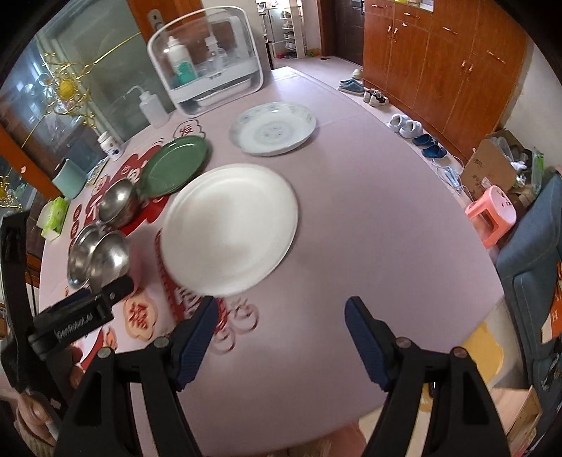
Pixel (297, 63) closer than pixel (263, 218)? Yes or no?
No.
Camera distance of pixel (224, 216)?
Approximately 34.0cm.
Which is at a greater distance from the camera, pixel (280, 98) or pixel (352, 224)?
Pixel (280, 98).
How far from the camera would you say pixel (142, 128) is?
Approximately 58.0cm.
